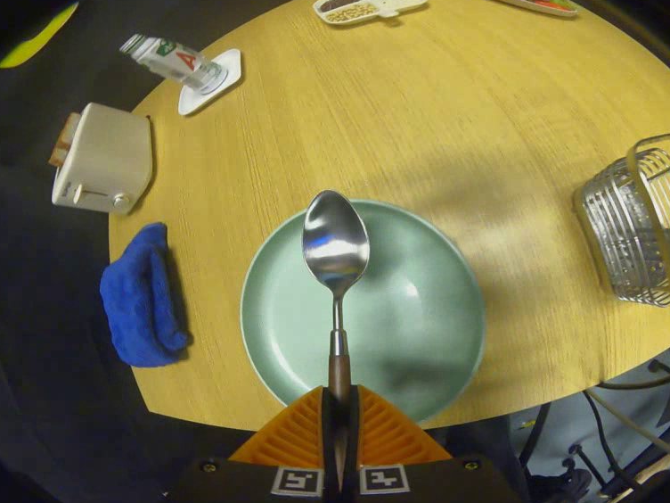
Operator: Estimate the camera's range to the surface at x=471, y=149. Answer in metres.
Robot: Depth: 0.208 m.
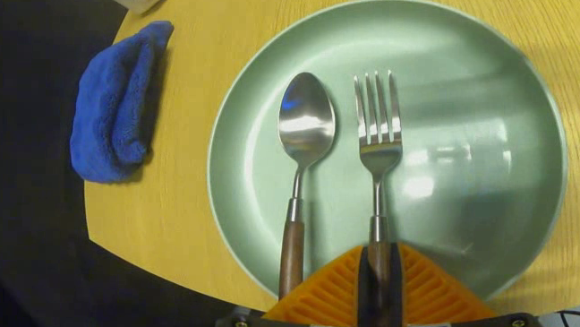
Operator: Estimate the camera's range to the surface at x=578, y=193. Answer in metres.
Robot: Depth: 0.096 m.
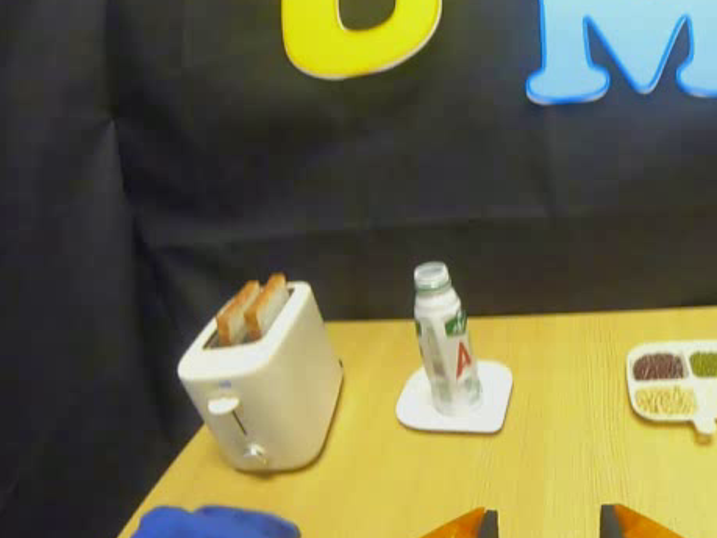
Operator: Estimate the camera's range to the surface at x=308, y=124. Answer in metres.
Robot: Depth: 0.676 m.
